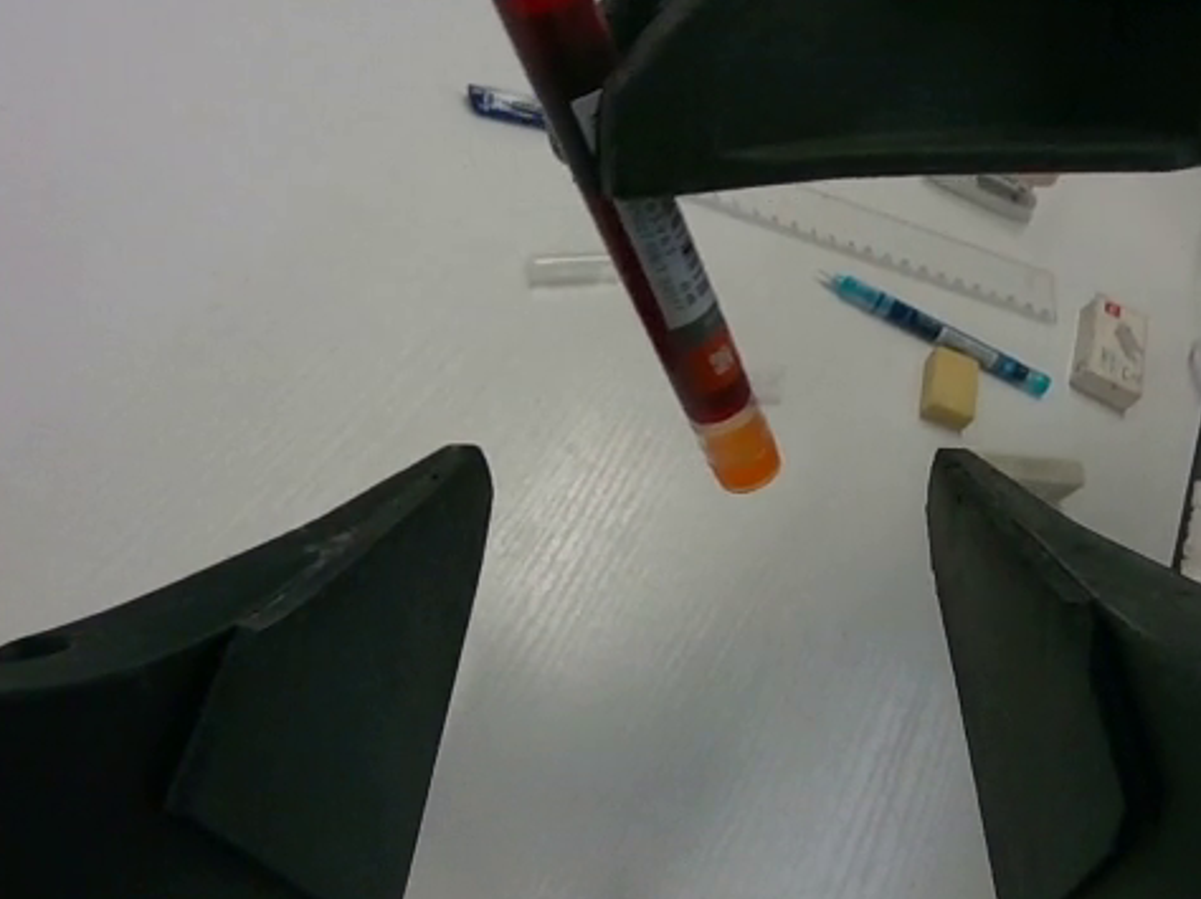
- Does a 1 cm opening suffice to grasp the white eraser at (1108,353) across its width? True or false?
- false
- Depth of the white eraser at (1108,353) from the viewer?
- About 48.3 cm.
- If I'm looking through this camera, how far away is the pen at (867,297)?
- Around 46.0 cm.
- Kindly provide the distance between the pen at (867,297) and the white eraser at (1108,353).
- 12.6 cm or so.
